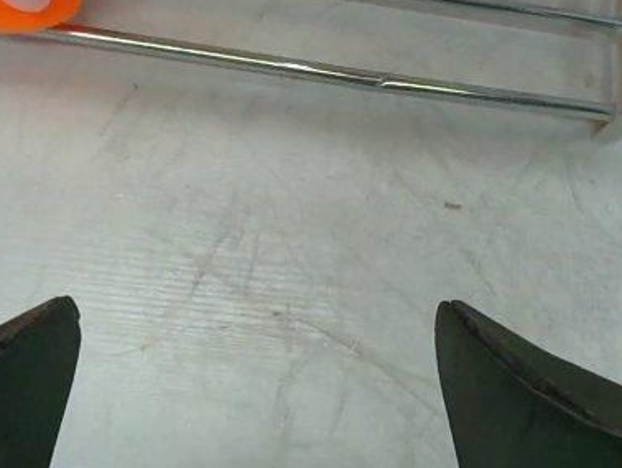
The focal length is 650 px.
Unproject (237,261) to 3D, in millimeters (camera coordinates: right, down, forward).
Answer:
(-42, 15, 365)

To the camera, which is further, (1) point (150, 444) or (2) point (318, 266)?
(2) point (318, 266)

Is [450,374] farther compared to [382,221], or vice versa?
[382,221]

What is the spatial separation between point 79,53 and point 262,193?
0.139 m

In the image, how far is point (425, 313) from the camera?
0.372 m

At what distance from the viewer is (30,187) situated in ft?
1.179

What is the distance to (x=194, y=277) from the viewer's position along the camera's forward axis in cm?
36.0

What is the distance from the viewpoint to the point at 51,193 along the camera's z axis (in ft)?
1.182

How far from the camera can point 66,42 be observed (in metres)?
0.380

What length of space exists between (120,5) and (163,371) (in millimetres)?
221

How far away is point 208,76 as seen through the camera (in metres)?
0.388

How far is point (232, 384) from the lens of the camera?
349 millimetres

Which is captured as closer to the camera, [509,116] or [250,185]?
[250,185]

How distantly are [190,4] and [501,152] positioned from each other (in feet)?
0.695

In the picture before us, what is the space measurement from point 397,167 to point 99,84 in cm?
18.4

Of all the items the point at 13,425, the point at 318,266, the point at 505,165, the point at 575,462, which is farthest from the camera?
the point at 505,165

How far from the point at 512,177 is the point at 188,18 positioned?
0.220m

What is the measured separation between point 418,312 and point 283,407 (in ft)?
0.306

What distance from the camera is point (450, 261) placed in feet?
1.249

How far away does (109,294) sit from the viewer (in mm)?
352

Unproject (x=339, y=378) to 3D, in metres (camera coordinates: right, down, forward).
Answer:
(0.016, 0.079, 0.358)

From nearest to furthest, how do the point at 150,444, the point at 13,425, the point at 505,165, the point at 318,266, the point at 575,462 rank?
1. the point at 575,462
2. the point at 13,425
3. the point at 150,444
4. the point at 318,266
5. the point at 505,165

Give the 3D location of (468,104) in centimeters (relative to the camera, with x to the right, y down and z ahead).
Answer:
(9.7, -8.0, 40.6)
